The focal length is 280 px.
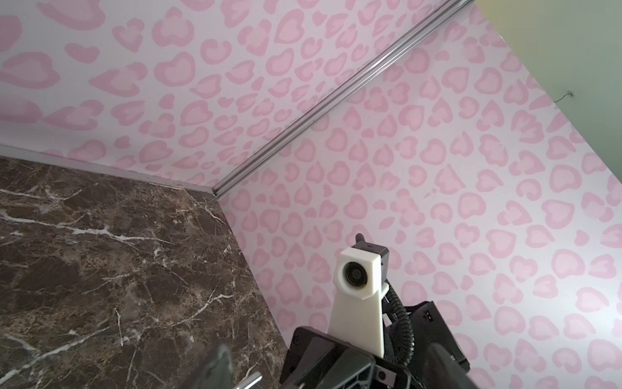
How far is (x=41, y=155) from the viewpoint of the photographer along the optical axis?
0.490 metres

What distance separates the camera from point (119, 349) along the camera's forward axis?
1.388 feet

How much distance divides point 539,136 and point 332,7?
0.610 m

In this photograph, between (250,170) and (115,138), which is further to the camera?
(250,170)

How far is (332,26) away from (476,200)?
1.824 feet

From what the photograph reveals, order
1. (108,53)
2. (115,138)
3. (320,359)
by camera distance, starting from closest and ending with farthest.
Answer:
(320,359) → (108,53) → (115,138)

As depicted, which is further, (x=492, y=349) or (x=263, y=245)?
(x=263, y=245)

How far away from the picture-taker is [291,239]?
89.0 centimetres

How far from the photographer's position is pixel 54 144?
1.682 feet

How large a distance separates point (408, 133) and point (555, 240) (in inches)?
17.86

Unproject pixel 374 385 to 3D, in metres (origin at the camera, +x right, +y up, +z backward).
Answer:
(0.049, -0.138, -0.213)

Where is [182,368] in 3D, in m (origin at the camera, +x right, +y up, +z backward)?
(-0.217, -0.276, -0.487)

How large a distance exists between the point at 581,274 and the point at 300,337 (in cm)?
80.2

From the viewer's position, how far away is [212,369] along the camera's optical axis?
81 mm

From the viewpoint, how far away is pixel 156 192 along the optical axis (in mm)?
678

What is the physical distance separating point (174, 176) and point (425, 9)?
802 mm

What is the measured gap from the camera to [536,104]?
28.41 inches

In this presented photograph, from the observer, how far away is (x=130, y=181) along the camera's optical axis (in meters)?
0.628

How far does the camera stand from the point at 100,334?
41.3 cm

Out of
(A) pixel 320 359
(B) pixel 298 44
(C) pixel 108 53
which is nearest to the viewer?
(A) pixel 320 359

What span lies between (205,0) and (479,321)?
2.925 ft

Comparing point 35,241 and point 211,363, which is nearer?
point 211,363

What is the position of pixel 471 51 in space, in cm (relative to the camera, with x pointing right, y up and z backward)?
(45.3, 37.5, -77.6)
